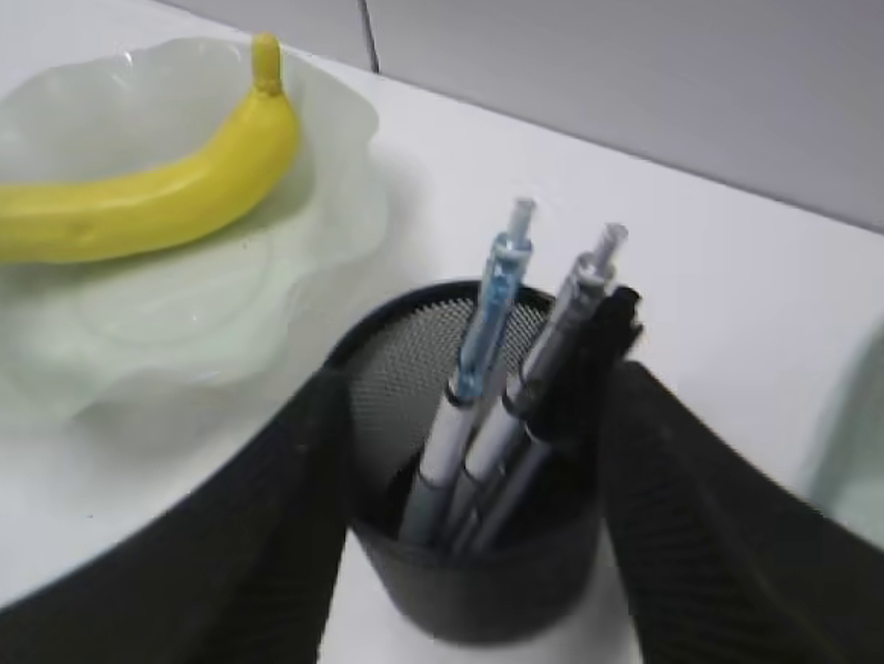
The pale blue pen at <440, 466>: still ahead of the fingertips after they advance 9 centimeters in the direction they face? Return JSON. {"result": false}
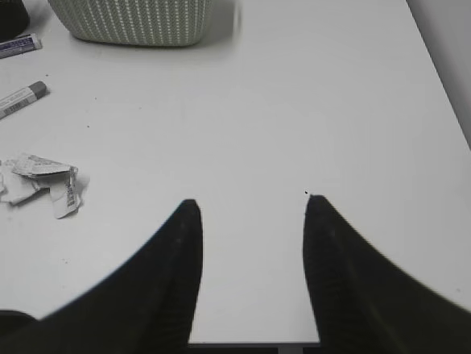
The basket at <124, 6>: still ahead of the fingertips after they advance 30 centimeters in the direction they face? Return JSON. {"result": true}
